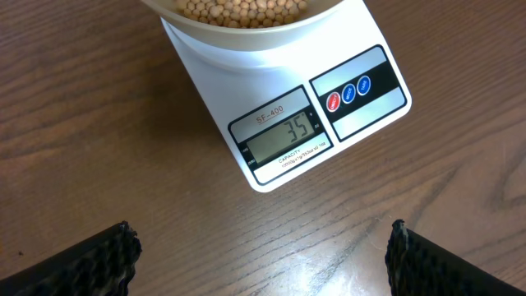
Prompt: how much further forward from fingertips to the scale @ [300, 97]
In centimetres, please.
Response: The forward offset of the scale @ [300, 97] from the gripper's fingertips along the gripper's pointing direction is 13.9 cm.

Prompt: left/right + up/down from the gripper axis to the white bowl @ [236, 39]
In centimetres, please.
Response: The in-plane displacement from the gripper axis to the white bowl @ [236, 39] amounts to 1.4 cm left and 6.2 cm up.

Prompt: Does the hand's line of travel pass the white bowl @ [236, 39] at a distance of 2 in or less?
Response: no

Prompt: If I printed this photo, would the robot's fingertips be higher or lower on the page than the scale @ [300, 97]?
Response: The robot's fingertips are lower in the photo.

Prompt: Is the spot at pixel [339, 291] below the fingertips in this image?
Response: Yes.

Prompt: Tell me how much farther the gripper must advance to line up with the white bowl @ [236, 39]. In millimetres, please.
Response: Along the tool axis, the white bowl @ [236, 39] sits beyond the tool tip by 78 mm.

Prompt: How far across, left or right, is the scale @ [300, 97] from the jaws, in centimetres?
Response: Measured left/right from the fingertips, the scale @ [300, 97] sits 2.9 cm right.

